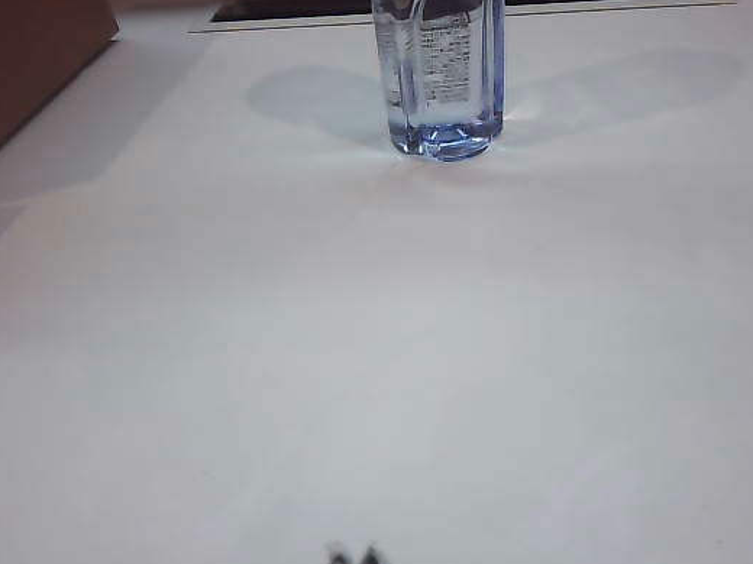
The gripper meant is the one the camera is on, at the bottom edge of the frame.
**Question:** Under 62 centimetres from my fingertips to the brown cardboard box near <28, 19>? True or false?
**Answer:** true

